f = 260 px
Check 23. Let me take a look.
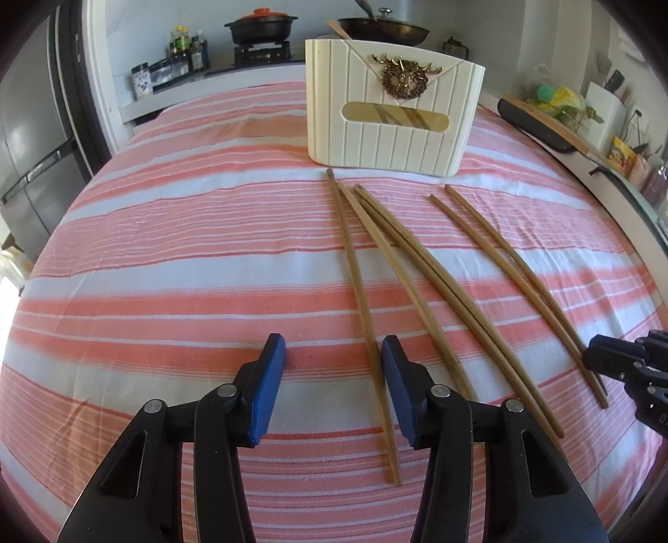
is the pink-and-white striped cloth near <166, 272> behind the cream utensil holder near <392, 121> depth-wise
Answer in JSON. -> {"estimate": false}
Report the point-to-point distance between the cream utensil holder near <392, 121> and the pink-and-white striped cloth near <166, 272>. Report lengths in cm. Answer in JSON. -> {"estimate_cm": 21.6}
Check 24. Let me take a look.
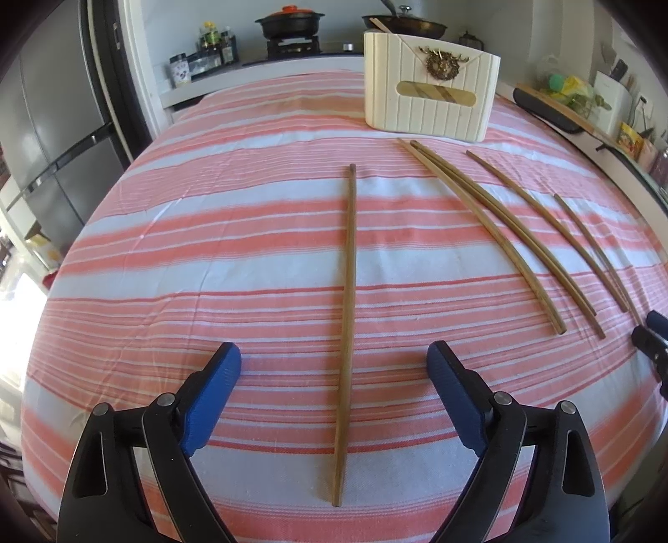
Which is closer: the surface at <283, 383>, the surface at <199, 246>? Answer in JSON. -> {"estimate": "surface at <283, 383>"}
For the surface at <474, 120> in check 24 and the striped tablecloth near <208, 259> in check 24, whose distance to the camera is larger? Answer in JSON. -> {"estimate": "surface at <474, 120> in check 24"}
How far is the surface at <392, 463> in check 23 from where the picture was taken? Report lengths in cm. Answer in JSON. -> {"estimate_cm": 9.0}
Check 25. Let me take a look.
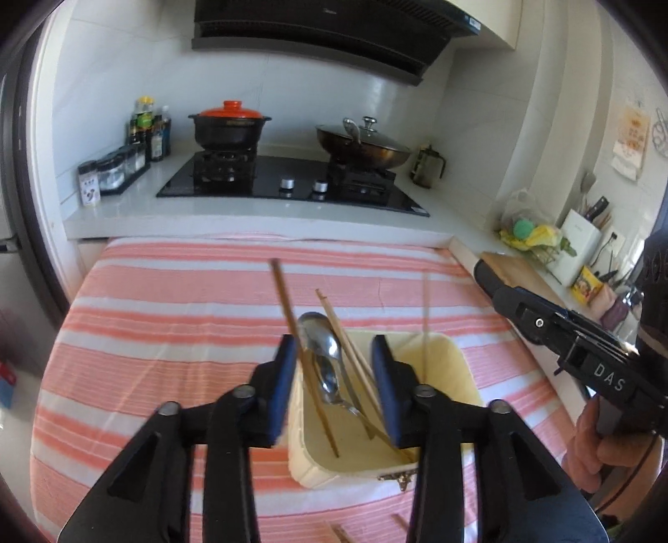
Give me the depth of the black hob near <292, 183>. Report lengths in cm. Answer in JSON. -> {"estimate_cm": 62.6}
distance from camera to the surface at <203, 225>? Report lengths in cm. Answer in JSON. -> {"estimate_cm": 47.6}
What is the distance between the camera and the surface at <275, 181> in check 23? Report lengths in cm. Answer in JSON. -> {"estimate_cm": 21.2}
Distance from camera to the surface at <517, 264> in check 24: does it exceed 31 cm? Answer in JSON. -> {"estimate": false}
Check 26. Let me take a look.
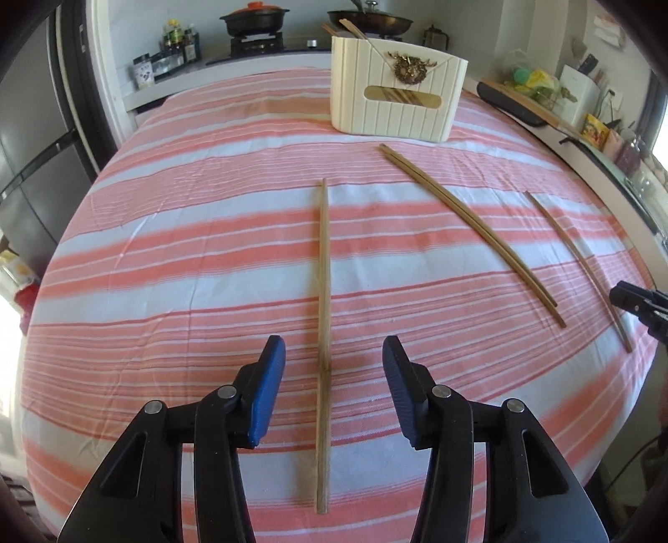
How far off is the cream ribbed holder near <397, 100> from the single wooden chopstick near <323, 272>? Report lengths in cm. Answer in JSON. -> {"estimate_cm": 23.4}
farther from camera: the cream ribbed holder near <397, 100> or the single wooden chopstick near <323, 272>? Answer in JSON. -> {"estimate": "cream ribbed holder"}
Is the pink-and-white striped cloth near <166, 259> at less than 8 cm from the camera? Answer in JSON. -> {"estimate": false}
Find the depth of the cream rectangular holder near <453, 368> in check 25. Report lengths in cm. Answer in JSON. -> {"estimate_cm": 22.6}
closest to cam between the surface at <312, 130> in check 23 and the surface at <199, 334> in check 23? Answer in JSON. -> {"estimate": "surface at <199, 334> in check 23"}
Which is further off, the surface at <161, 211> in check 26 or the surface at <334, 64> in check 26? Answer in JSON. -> {"estimate": "surface at <334, 64> in check 26"}
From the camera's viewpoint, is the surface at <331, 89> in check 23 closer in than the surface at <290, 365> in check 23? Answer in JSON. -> {"estimate": false}
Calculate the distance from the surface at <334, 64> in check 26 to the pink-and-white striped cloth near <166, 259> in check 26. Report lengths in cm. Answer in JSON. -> {"estimate_cm": 27.2}
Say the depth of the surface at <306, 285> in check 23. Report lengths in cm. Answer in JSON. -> {"estimate_cm": 14.8}
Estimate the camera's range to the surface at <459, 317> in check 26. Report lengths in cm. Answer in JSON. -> {"estimate_cm": 14.7}
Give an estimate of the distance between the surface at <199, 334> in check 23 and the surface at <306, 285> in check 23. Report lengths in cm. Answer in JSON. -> {"estimate_cm": 6.7}
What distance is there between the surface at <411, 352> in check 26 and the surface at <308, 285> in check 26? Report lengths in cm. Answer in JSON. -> {"estimate_cm": 7.2}
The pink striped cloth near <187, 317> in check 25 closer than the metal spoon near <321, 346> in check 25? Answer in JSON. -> {"estimate": false}
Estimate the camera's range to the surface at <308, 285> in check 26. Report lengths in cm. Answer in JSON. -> {"estimate_cm": 15.6}
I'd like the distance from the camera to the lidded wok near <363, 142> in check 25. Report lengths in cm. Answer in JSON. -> {"estimate_cm": 62.2}
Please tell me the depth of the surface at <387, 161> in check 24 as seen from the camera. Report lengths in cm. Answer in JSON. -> {"estimate_cm": 21.8}
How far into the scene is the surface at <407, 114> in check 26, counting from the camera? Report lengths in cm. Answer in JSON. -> {"estimate_cm": 25.8}
